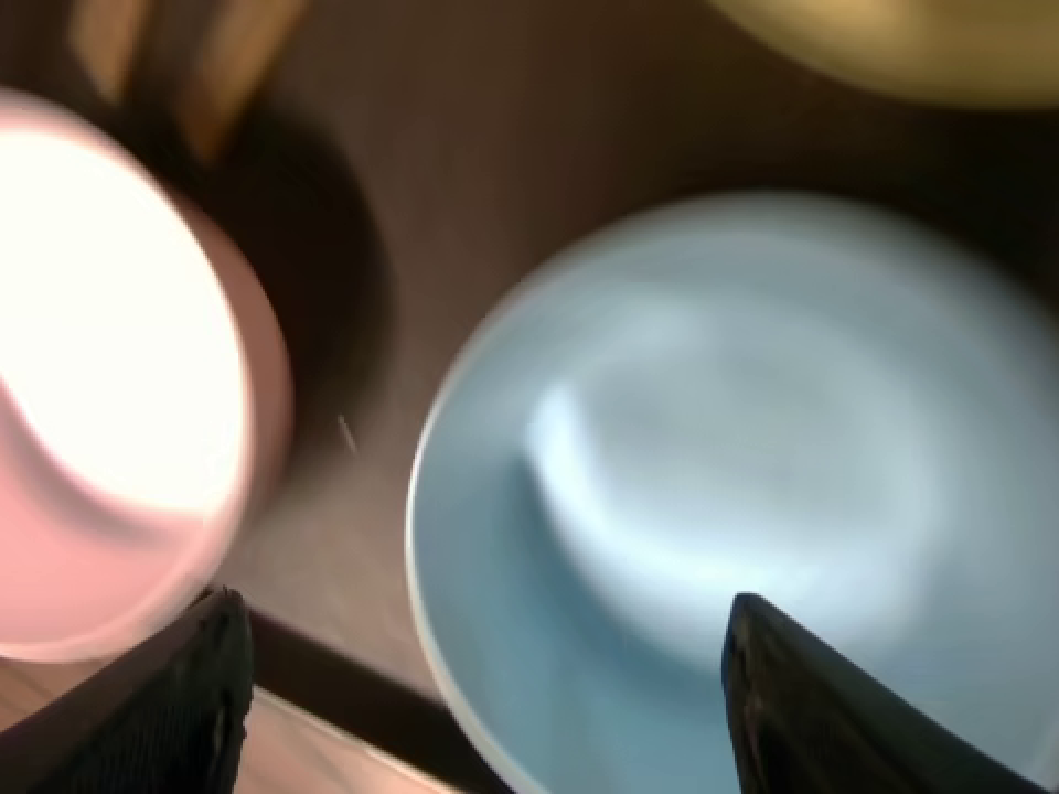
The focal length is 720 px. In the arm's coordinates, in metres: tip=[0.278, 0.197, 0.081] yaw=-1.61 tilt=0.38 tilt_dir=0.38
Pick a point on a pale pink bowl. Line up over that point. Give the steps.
Pale pink bowl: at (23, 378)
Spot straight below the gripper: (538, 501)
Gap right in the picture ~ -0.152 m
Gap up in the picture ~ 0.030 m
Picture right, in the arm's axes = (cos(yaw), sin(yaw)) = (cos(-1.61), sin(-1.61)) = (-0.039, -0.999)
Picture up, in the arm's axes = (-sin(yaw), cos(yaw)) = (0.999, -0.039)
Move = gap right * picture right + gap up * picture up = -0.152 * (-0.039, -0.999) + 0.030 * (0.999, -0.039) = (0.036, 0.151) m
Goal = tip + move = (0.278, 0.197) + (0.036, 0.151) = (0.314, 0.348) m
Length of the move = sqrt(0.036**2 + 0.151**2) = 0.155 m
Lined up to begin with (within 0.02 m)? 0.155 >= 0.02, so no
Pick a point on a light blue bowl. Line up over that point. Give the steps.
Light blue bowl: at (775, 442)
Spot straight below the gripper: (538, 501)
Gap right in the picture ~ 0.058 m
Gap up in the picture ~ 0.016 m
Picture right, in the arm's axes = (cos(yaw), sin(yaw)) = (cos(-1.61), sin(-1.61)) = (-0.039, -0.999)
Picture up, in the arm's axes = (-sin(yaw), cos(yaw)) = (0.999, -0.039)
Move = gap right * picture right + gap up * picture up = 0.058 * (-0.039, -0.999) + 0.016 * (0.999, -0.039) = (0.014, -0.059) m
Goal = tip + move = (0.278, 0.197) + (0.014, -0.059) = (0.292, 0.138) m
Length of the move = sqrt(0.014**2 + (-0.059)**2) = 0.061 m
Lined up to begin with (within 0.02 m)? 0.061 >= 0.02, so no
